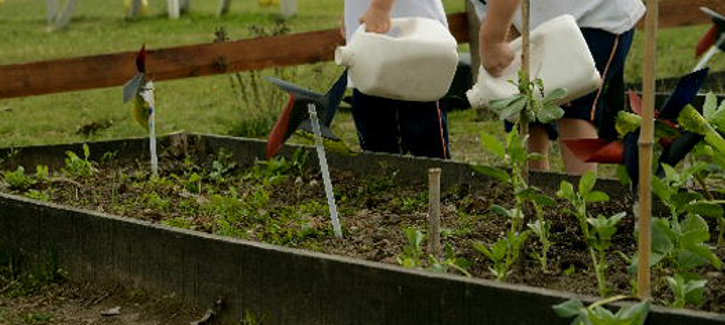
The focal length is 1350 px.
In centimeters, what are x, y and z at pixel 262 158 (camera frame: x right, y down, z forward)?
(-37, -2, 500)

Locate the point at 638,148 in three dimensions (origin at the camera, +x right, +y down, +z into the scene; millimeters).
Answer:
(539, -27, 2631)

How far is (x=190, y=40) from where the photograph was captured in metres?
11.9

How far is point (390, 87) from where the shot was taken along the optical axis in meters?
4.31

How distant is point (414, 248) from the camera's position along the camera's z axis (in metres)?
3.10

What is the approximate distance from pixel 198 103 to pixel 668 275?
221 inches

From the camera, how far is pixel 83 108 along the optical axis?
805cm

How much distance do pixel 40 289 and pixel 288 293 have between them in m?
1.08

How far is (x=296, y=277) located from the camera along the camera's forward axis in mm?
3118

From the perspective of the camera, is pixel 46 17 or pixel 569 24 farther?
pixel 46 17

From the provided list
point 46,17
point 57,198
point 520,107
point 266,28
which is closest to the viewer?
point 520,107

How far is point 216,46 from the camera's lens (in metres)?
6.50

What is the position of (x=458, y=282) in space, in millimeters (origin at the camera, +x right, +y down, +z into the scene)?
(193, 241, 2706)

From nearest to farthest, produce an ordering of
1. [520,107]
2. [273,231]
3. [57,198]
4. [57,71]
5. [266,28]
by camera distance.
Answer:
[520,107]
[273,231]
[57,198]
[57,71]
[266,28]

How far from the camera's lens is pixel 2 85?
19.5 ft

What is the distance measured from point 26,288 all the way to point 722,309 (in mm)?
2087

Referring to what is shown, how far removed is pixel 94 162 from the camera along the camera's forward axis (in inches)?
206

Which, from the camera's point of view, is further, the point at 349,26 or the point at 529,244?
the point at 349,26

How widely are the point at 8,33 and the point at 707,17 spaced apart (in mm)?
7786

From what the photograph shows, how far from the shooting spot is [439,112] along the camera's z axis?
4.66 meters

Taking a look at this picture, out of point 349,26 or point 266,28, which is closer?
point 349,26

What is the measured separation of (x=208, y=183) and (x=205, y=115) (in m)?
2.98

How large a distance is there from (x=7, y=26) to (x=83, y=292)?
11500 mm
